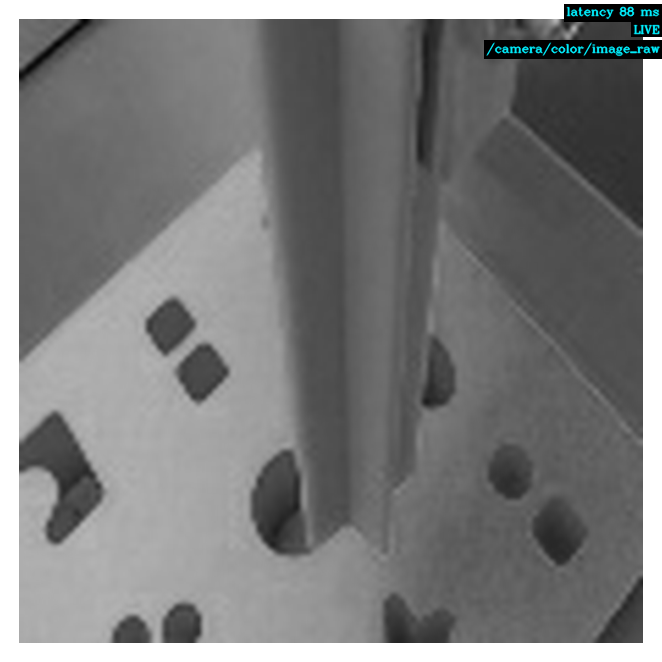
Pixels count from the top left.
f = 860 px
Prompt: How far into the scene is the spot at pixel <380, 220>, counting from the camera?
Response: 5.7 inches.

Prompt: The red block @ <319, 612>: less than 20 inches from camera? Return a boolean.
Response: True

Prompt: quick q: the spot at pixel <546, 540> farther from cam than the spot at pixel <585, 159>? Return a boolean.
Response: False

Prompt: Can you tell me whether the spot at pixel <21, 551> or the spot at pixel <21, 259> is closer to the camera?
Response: The spot at pixel <21, 551>.

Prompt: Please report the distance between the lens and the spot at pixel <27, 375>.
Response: 15.2 inches.

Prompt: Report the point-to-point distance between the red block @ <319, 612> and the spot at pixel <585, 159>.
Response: 9.5 inches.

